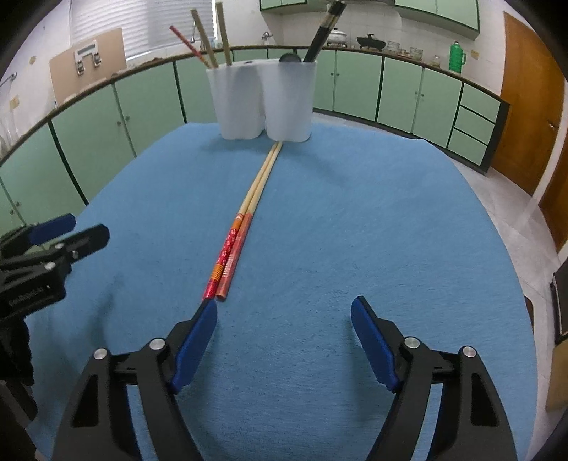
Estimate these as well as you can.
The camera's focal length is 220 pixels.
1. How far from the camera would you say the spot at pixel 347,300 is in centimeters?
13.0
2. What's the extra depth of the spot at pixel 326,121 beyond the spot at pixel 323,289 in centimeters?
171.6
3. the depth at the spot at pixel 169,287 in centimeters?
14.0
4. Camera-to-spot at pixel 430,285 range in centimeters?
13.1
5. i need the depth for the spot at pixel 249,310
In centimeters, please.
12.8
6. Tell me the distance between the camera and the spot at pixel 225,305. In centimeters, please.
13.1
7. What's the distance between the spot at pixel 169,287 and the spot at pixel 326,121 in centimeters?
214.1
